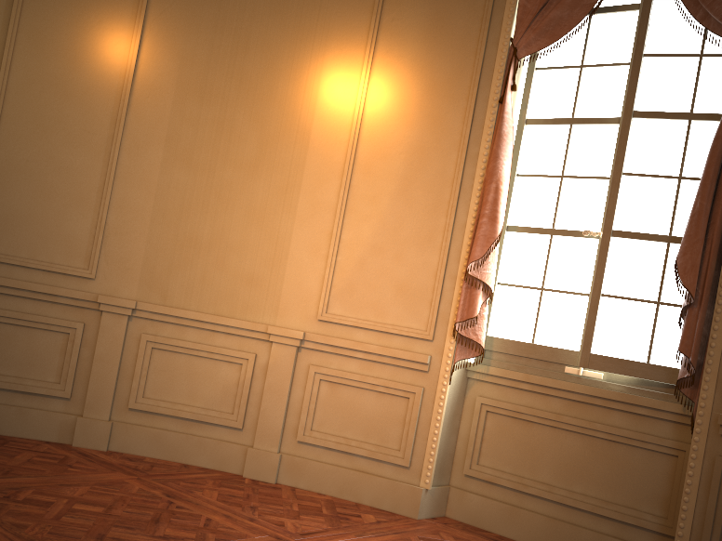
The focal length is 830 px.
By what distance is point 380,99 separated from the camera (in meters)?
4.84

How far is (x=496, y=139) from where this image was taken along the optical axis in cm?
444

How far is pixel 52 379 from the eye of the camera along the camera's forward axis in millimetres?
4773

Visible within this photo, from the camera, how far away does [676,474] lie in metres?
3.92

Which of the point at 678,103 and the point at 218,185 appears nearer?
the point at 678,103

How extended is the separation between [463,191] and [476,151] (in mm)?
232

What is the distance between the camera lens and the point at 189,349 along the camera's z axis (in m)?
4.84

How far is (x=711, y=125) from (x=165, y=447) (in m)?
3.43

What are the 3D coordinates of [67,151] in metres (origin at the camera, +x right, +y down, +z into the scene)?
(-1.70, -0.69, 4.82)

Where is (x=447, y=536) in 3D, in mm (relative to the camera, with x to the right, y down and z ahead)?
(444, 1360, 4159)

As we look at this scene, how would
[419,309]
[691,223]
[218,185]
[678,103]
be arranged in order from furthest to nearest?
[218,185], [419,309], [678,103], [691,223]

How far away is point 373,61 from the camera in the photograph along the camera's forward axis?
487cm

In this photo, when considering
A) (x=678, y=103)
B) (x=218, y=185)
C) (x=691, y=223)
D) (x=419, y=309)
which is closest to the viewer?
(x=691, y=223)

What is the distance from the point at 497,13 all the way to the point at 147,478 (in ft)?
10.4

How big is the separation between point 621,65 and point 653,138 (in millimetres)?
506

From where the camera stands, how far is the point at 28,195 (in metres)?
4.76

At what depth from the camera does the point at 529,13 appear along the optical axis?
4554 millimetres

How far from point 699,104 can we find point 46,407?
3905 millimetres

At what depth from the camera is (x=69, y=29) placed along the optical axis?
4.83m

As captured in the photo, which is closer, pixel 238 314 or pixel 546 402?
pixel 546 402

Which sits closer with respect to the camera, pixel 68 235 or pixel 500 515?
pixel 500 515

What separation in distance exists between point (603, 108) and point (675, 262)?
1079 mm

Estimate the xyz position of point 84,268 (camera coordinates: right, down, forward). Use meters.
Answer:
(-1.62, -0.01, 4.82)
